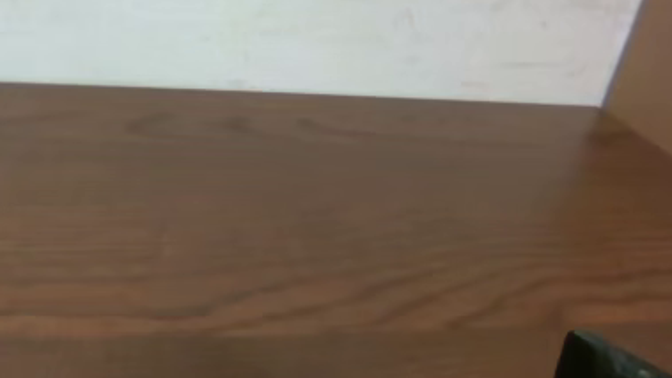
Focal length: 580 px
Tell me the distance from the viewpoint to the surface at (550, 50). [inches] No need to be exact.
The camera is 27 in from the surface at (550, 50).

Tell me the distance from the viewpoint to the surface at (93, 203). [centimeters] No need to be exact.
I'd say 40 cm.

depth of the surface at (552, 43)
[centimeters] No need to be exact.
Maybe 69 cm.

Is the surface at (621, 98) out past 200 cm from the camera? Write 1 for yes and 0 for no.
0

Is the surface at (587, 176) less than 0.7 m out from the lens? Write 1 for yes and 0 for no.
1

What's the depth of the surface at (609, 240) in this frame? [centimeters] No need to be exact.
That's 48 cm.

